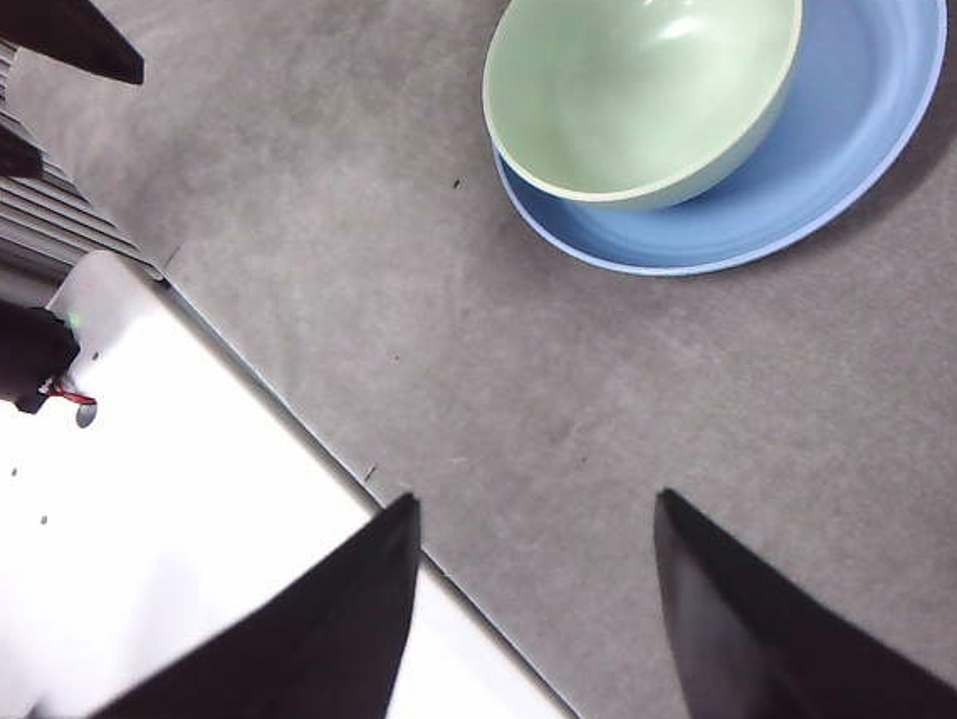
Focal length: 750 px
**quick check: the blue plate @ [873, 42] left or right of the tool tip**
Pretty sure it's right.

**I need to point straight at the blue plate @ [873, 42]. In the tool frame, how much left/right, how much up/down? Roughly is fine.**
In the gripper's own frame, pointing the fingers straight at the blue plate @ [873, 42] calls for a shift of 6 inches to the right and 3 inches up.

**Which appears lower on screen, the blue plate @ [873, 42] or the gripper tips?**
In the image, the gripper tips appear lower than the blue plate @ [873, 42].

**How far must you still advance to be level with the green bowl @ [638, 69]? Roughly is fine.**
11 inches forward.

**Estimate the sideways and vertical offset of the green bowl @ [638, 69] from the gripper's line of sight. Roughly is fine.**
Move 2 inches to the right and 2 inches up to align with the green bowl @ [638, 69].

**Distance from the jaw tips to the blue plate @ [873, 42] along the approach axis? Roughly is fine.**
Still 10 inches.

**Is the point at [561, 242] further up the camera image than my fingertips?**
Yes.

